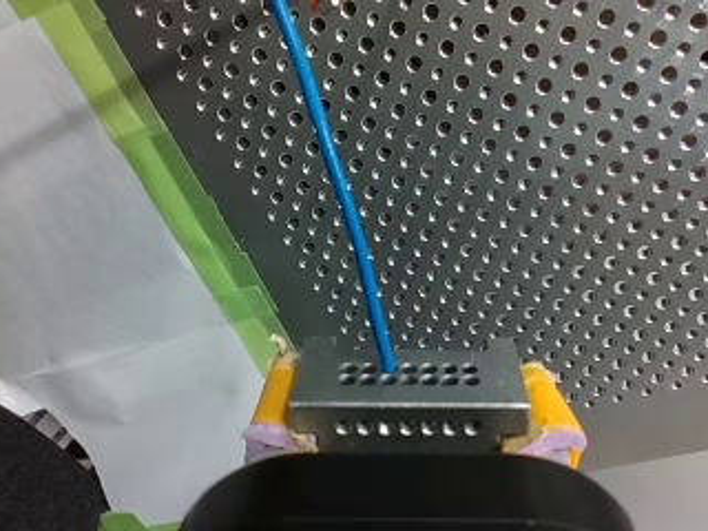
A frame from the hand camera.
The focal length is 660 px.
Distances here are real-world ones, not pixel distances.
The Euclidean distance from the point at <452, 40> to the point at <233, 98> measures 13.5 cm.
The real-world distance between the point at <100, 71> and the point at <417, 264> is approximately 22.8 cm.
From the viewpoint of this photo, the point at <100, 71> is 42.0 cm away.
